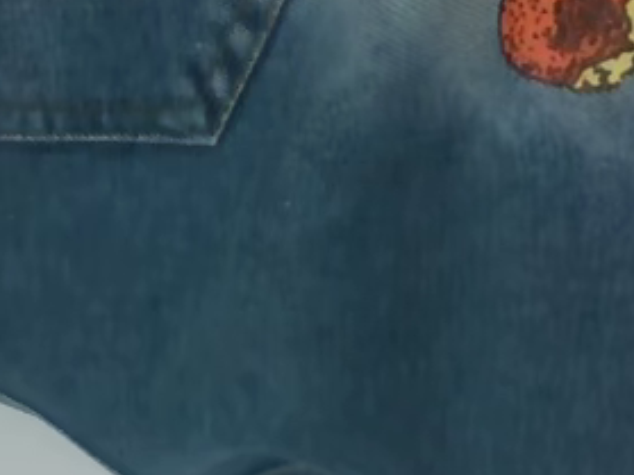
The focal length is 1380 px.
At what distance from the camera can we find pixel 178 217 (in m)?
0.293

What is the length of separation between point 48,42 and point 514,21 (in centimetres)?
10.0

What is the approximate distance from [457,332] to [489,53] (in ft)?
0.174

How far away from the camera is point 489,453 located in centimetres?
26.9

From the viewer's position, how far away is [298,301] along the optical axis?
11.26 inches

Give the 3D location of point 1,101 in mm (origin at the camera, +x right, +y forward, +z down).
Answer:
(-70, 305, -30)

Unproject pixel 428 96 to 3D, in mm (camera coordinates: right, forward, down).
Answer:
(21, 270, -27)

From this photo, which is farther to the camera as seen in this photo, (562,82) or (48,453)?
(48,453)

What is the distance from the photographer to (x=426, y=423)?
27.6 centimetres

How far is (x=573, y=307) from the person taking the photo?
260 mm

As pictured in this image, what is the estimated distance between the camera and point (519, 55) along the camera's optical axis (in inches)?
10.26

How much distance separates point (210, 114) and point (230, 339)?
1.87 inches

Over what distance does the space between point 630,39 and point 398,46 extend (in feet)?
0.144

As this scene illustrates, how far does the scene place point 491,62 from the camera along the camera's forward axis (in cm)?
26.4

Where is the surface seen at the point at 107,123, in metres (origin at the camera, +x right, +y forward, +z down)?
(-0.045, 0.296, -0.024)

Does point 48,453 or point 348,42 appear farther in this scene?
point 48,453

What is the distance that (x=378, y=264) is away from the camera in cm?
27.9

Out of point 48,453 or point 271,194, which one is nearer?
point 271,194

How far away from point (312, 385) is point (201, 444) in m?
0.032

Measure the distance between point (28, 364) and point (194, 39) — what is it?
8.6 cm

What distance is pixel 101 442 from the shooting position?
313mm
